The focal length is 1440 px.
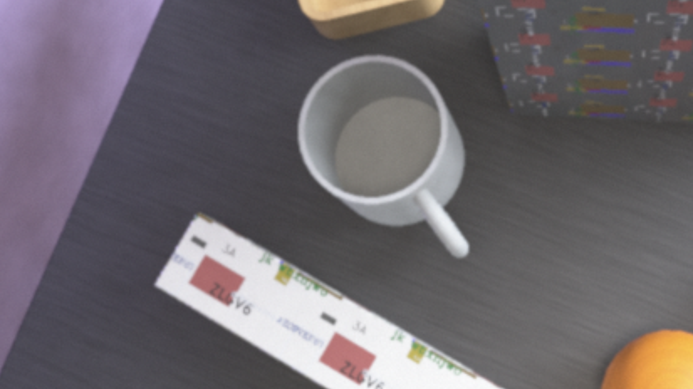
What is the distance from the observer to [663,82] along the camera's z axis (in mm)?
714

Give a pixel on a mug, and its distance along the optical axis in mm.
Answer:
(385, 145), 835 mm

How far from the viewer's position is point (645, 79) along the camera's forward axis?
0.710 meters

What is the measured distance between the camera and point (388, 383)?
776mm

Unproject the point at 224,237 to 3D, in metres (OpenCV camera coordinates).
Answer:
(-0.068, 0.024, 0.803)

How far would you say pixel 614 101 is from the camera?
76.8 centimetres

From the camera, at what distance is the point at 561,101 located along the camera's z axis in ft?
2.559

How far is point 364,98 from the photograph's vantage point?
2.701 feet

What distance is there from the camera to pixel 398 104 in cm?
83.7

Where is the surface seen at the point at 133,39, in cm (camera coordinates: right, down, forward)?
(-18.6, -13.6, 126.8)

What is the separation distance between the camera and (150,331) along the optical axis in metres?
0.848
